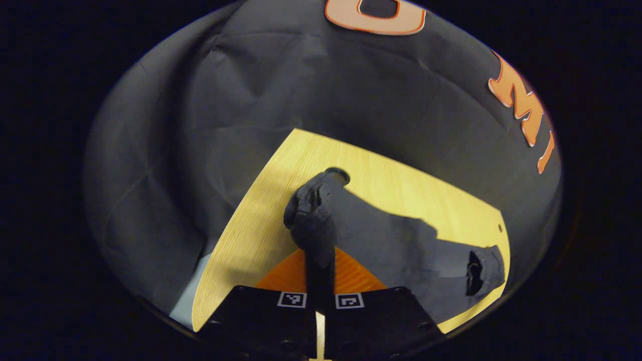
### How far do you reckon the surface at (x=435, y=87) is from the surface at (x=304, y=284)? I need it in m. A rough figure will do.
They're about 0.47 m apart.

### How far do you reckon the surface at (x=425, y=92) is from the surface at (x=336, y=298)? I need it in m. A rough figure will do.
They're about 0.45 m apart.

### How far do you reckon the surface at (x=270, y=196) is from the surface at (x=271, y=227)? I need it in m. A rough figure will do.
They're about 0.06 m apart.

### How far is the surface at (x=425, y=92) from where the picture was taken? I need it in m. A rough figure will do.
Maybe 0.27 m.

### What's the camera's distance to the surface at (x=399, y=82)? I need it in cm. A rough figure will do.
Around 28 cm.

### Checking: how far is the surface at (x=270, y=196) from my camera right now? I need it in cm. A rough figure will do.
Roughly 26 cm.

